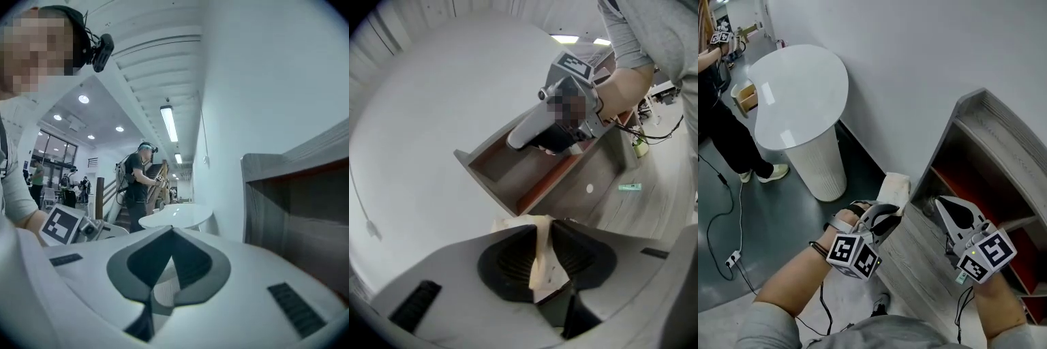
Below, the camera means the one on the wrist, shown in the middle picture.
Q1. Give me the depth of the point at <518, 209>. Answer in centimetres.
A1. 32.8

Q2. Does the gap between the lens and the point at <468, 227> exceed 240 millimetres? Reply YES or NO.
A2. YES.

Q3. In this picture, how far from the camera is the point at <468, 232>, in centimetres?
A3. 39.8

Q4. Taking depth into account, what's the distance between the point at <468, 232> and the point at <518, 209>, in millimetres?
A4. 275

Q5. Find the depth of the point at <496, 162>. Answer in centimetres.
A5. 40.1

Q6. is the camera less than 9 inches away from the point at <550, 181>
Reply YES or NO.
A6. NO.

